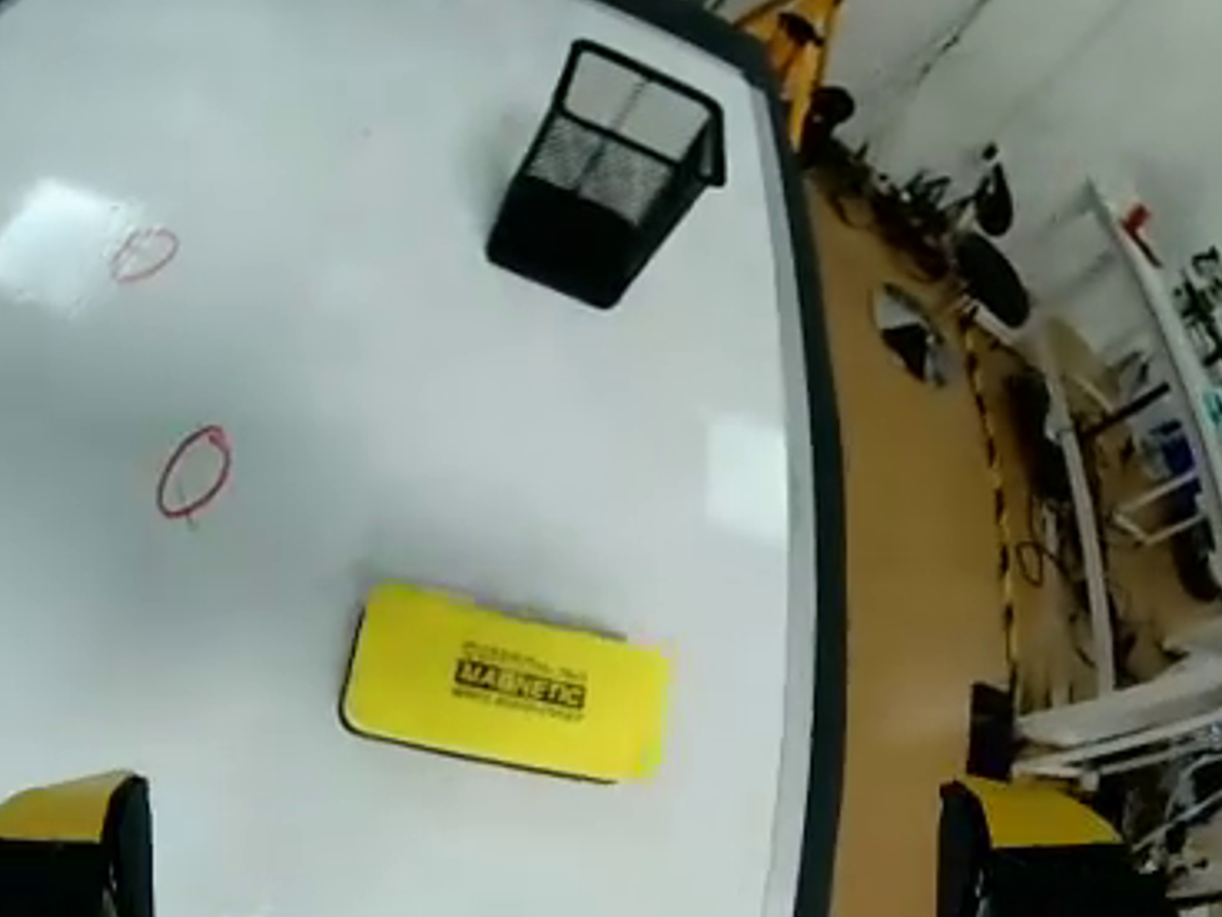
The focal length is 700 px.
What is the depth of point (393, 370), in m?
0.283
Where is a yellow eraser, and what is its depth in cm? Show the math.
Pixel: (456, 679)
Opposite edges: (494, 760), (524, 620)
Apparent size = √((524 - 494)² + (760 - 620)²) = 143 px
Actual size ≈ 4.7 cm
Depth = focal length × actual size / apparent size = 700 × 4.7 / 143 = 23.0 cm
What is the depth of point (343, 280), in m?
0.291
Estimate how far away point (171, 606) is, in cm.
21.2
